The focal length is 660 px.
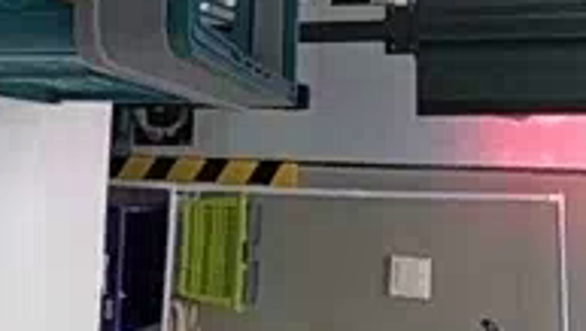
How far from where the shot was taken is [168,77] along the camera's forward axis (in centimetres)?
36.3

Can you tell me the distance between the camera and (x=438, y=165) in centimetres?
226.6

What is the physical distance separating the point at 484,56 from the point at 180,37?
133.1cm

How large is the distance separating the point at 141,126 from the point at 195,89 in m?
2.07

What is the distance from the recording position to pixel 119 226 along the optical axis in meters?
1.82

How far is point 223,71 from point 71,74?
15.5 centimetres

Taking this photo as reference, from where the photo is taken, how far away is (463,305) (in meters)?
2.21

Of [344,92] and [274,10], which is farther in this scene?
[344,92]

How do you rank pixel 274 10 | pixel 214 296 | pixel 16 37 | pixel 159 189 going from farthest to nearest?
1. pixel 159 189
2. pixel 214 296
3. pixel 274 10
4. pixel 16 37

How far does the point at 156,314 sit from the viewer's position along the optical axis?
209.5cm

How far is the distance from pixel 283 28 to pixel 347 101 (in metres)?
1.75

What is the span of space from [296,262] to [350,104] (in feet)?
1.88

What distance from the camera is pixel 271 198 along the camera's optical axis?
2.33 metres

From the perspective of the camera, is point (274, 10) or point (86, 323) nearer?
point (274, 10)

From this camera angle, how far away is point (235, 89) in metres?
0.43

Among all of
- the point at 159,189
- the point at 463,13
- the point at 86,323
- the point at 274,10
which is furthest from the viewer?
the point at 159,189

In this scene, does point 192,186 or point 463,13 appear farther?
point 192,186

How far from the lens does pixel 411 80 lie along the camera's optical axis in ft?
7.52

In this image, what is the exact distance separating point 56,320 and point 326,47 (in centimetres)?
182.1

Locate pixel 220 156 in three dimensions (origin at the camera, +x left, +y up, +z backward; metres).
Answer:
(0.270, 0.035, -2.385)

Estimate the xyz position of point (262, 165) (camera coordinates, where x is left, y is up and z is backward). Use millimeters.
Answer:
(115, 3, -2345)

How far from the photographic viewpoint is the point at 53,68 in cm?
41.8

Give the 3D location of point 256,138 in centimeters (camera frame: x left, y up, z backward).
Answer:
(13.7, 10.0, -236.4)
